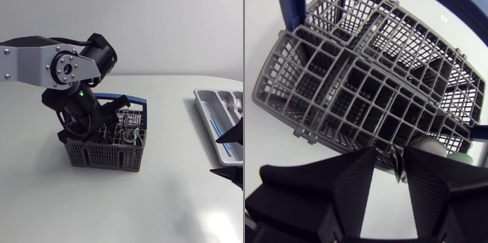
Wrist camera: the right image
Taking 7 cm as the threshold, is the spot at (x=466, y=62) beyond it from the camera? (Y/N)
Y.
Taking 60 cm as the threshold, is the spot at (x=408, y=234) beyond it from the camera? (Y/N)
N.
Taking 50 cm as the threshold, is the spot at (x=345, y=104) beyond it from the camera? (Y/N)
N.
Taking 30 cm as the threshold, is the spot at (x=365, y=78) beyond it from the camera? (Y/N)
N.
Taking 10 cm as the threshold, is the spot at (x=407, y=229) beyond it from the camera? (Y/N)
Y.
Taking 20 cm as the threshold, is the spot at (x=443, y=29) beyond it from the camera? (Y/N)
Y.
